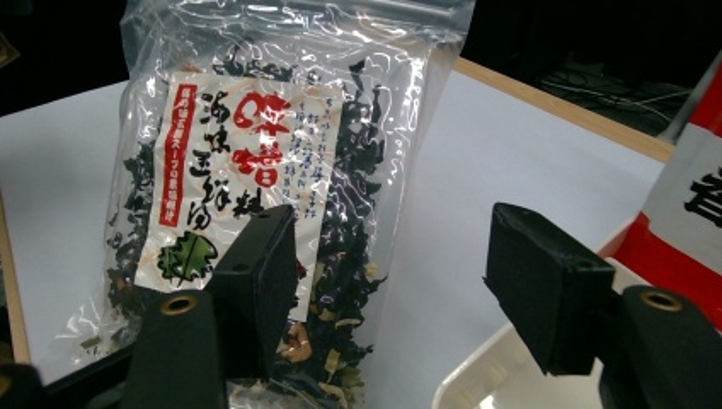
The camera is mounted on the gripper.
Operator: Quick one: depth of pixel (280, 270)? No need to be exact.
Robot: roughly 9 centimetres
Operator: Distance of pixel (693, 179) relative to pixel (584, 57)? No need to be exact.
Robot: roughly 216 centimetres
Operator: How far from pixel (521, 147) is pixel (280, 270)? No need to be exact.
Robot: roughly 35 centimetres
